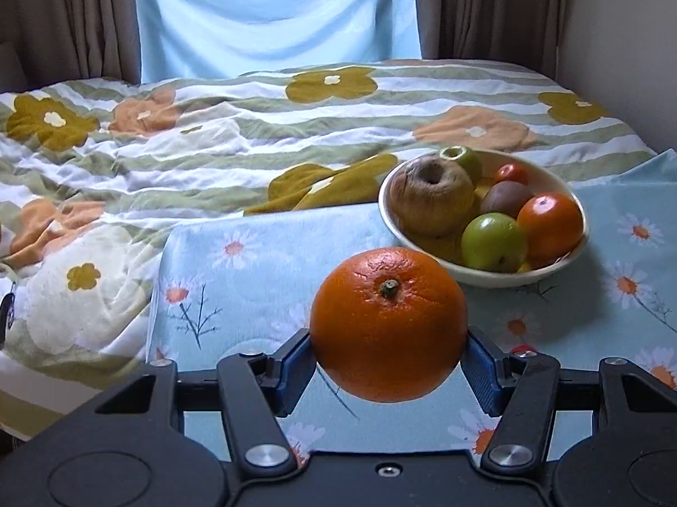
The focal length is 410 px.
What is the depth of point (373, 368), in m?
0.121
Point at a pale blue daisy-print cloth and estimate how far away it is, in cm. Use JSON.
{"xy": [236, 285], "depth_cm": 34.3}
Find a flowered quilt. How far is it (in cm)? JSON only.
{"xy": [73, 180], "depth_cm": 79.4}
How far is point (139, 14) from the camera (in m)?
1.213
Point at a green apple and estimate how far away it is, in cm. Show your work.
Location: (492, 242)
Endpoints: (461, 242), (527, 242)
Size in the image = 527 - 461 = 66 px
Actual size ≈ 5.4 cm
Distance from the camera = focal length · actual size / size in the image = 410 · 5.4 / 66 = 33.5 cm
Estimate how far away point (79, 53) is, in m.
1.088
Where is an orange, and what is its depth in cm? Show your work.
Location: (388, 317)
Endpoints: (309, 324), (466, 324)
Size in the image = 466 - 309 = 157 px
Actual size ≈ 5.1 cm
Distance from the camera = focal length · actual size / size in the image = 410 · 5.1 / 157 = 13.3 cm
